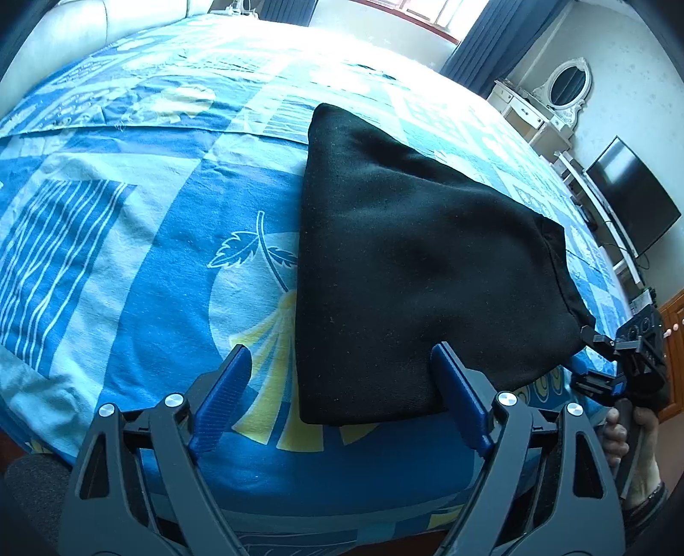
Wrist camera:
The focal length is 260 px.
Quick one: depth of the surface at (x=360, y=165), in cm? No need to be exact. about 17 cm
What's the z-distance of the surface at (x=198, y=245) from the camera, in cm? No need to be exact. about 15 cm
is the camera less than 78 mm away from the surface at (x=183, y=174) no
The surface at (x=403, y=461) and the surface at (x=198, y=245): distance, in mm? about 179 mm
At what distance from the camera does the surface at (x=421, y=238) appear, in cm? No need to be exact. about 15 cm
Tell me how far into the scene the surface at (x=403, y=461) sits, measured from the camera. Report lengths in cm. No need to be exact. about 12 cm
